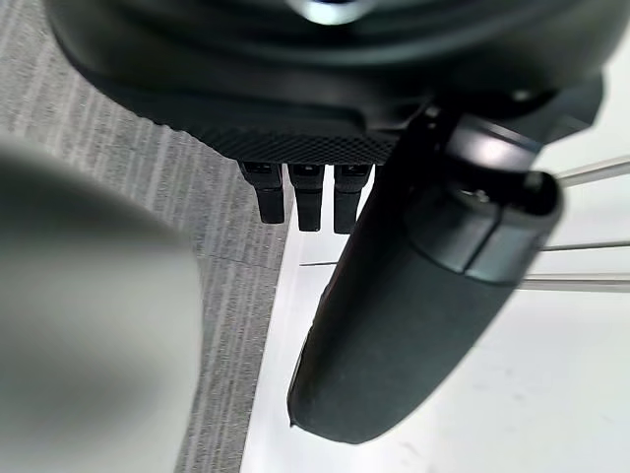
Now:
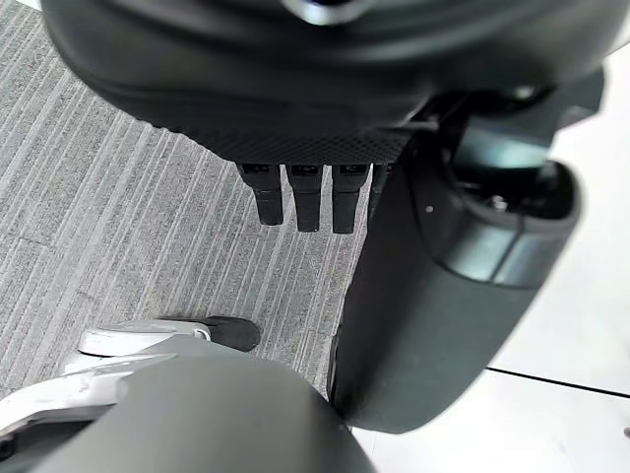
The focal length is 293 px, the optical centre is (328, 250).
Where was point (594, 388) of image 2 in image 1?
hidden
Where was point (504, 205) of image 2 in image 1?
on the gripper
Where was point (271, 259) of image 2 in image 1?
[152, 176]
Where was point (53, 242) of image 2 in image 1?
out of view
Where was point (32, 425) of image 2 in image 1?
out of view
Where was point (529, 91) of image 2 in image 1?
on the gripper
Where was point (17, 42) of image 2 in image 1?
out of view
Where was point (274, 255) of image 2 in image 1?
[155, 172]
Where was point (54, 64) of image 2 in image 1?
out of view
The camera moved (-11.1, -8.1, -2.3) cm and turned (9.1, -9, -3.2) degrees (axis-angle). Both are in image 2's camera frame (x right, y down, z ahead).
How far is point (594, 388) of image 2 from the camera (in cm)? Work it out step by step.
Match in image 1: hidden, so can't triangulate
Estimated depth ≈ 28.7 cm
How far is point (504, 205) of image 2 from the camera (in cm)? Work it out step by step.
Match in image 1: it moves with the camera, so can't triangulate
Estimated depth ≈ 4.9 cm
